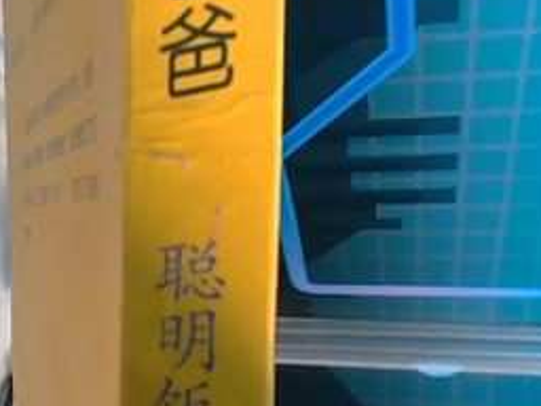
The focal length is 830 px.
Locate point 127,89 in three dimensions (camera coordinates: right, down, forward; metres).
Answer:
(-0.011, -0.009, 0.064)

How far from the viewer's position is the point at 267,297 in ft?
0.212

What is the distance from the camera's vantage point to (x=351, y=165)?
70.3cm

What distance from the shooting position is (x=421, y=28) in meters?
0.584

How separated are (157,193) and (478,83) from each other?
1.908 feet

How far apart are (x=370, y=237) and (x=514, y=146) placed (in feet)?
0.550

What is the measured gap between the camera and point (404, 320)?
889 mm

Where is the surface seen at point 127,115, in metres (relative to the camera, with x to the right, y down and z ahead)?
(-0.011, -0.007, 0.064)

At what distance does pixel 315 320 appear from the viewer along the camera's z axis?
35.79 inches

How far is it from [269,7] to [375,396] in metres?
0.850

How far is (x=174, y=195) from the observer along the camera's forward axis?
0.064 meters

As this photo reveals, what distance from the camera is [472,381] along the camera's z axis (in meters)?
0.872

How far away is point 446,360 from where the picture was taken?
87.7cm

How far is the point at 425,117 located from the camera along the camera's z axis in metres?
0.650

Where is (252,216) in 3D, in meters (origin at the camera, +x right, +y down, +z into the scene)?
(-0.001, 0.001, 0.064)
